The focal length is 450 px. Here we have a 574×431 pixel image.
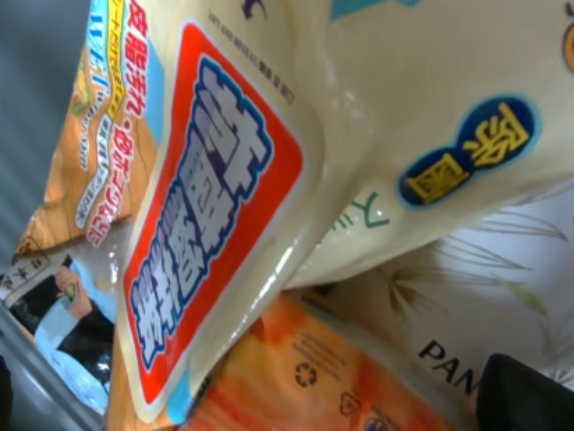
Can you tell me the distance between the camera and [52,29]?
143 millimetres

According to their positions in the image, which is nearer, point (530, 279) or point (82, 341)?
point (530, 279)

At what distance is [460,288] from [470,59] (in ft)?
0.19

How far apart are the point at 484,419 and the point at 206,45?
0.09m

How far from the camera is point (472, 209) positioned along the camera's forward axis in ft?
0.25

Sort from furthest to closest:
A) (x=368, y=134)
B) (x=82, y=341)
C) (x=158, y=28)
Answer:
(x=82, y=341) → (x=158, y=28) → (x=368, y=134)

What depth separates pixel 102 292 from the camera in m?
0.14

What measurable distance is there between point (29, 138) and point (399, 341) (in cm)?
14.6

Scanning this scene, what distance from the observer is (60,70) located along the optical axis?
0.15 metres

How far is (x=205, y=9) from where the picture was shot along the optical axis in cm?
7.7

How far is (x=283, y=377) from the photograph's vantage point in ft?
0.31

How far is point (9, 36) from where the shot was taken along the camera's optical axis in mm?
145

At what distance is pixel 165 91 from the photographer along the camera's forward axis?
3.69 inches

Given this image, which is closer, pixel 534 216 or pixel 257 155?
pixel 257 155

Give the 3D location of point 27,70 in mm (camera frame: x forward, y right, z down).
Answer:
(150, -92, -51)

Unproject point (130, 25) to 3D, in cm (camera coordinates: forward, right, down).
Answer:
(9.9, -3.5, -4.3)

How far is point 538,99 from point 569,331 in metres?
0.07

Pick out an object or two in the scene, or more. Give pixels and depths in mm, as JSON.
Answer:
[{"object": "orange packet", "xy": [330, 401], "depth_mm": 94}, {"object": "red label", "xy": [222, 233], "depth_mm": 87}]
